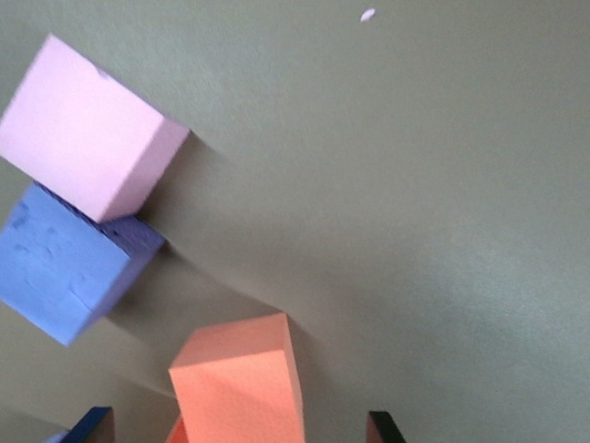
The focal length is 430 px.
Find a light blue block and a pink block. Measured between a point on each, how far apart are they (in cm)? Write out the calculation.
Light blue block: at (61, 268), depth ≈ 21.1 cm
Pink block: at (81, 133), depth ≈ 19.7 cm
Gap in the image plane ≈ 6.4 cm
Depth gap = 21.1 - 19.7 = 1.4 cm
Straight-line distance = √(gap in the image plane² + depth gap²) = √(6.4² + 1.4²) = 6.6 cm
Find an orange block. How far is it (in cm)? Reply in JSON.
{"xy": [234, 371], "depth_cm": 21.6}
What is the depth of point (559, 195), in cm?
25.4
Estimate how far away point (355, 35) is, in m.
0.24
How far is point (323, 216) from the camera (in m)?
0.26
